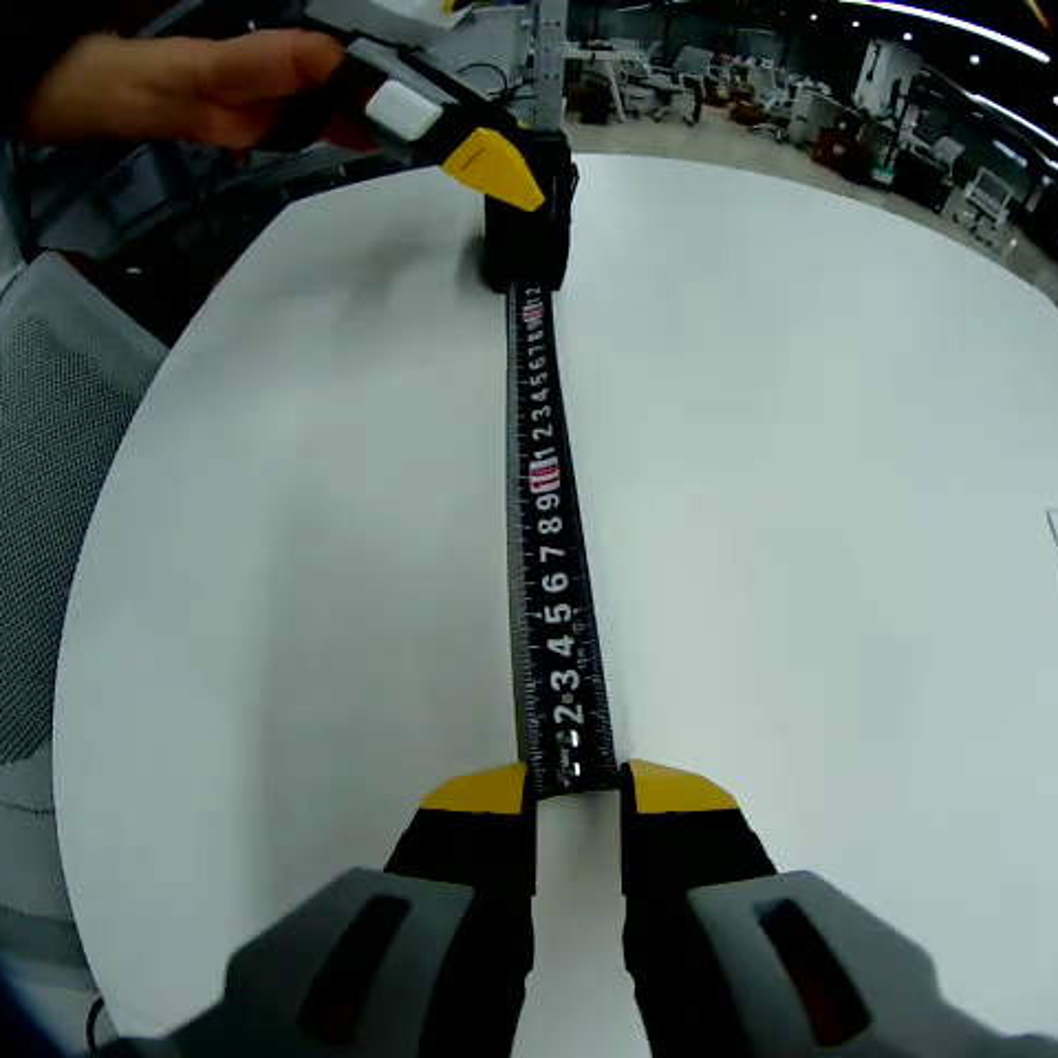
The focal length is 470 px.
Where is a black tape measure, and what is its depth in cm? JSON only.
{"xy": [560, 688], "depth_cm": 12.3}
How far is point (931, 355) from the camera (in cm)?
24.1
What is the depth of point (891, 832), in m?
0.12
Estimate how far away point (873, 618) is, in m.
0.15
